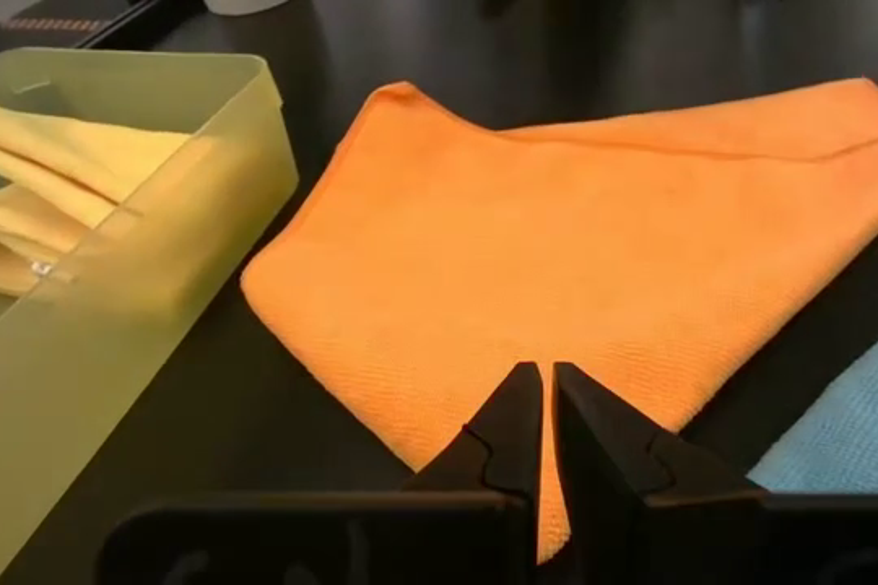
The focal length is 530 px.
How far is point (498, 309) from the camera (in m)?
0.218
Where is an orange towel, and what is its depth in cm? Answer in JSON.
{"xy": [618, 244], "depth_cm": 23.8}
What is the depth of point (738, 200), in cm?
24.7
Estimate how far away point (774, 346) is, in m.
0.201
